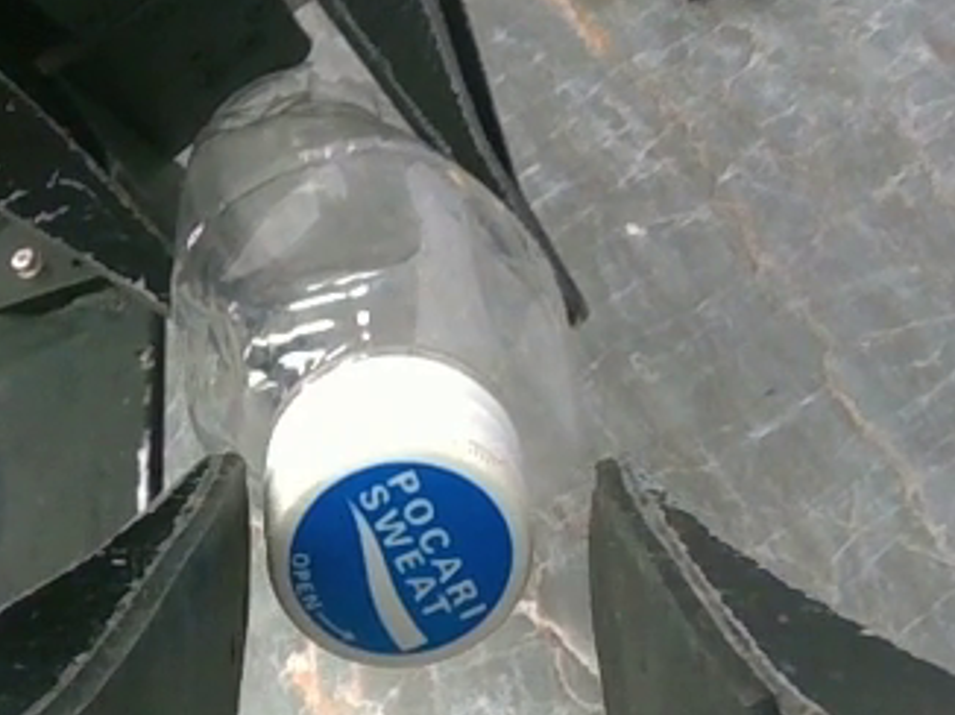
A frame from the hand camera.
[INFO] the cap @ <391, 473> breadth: 1.1 in
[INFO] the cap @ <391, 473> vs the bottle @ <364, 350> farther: the bottle
